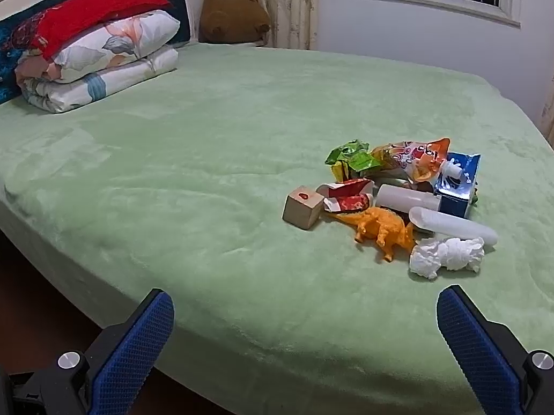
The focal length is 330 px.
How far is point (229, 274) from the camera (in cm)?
33.2
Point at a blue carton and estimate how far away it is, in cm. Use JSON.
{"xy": [457, 186], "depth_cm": 39.1}
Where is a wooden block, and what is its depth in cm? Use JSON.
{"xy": [303, 208], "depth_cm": 38.6}
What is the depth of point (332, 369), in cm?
27.3
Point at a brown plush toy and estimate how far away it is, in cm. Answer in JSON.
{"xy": [231, 9], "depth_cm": 211.3}
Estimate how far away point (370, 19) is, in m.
2.183
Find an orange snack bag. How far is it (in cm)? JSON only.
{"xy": [412, 158], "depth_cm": 42.6}
